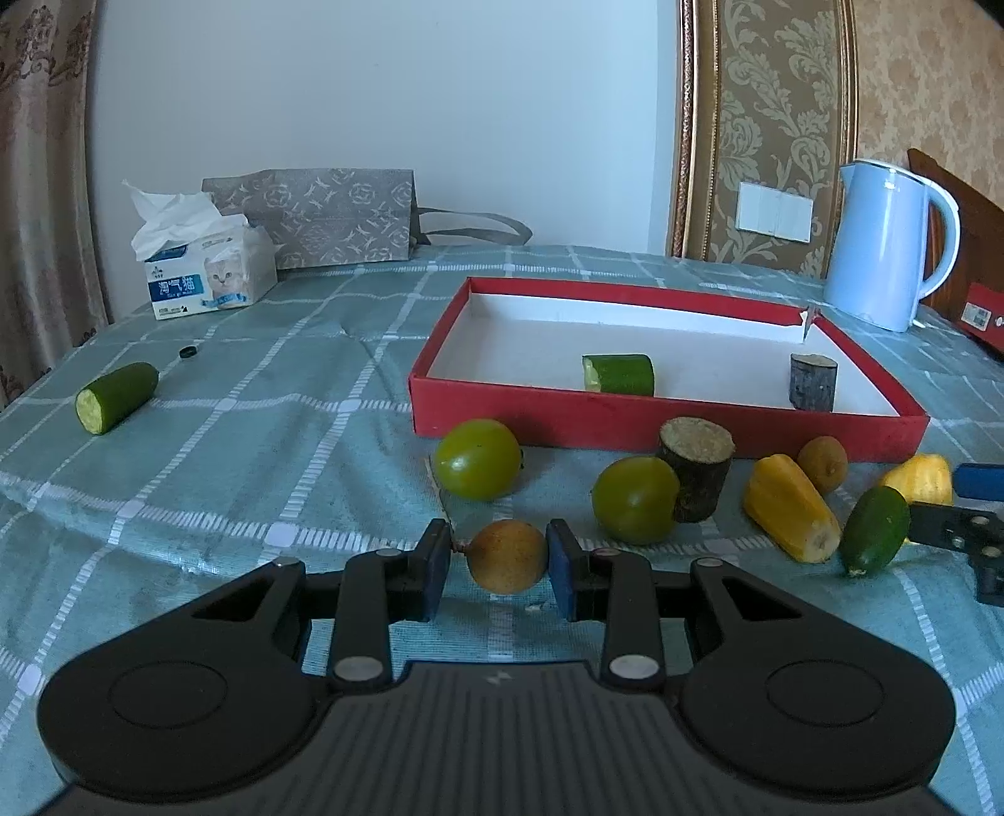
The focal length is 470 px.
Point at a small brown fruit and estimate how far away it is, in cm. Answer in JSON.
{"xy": [507, 556], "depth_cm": 13.6}
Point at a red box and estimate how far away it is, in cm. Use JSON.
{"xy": [628, 422], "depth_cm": 21.9}
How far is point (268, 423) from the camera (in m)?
0.246
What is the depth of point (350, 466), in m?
0.216
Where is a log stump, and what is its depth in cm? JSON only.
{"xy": [695, 468], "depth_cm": 17.4}
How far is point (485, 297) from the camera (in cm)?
38.0
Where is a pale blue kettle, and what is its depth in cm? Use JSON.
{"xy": [885, 242], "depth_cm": 44.3}
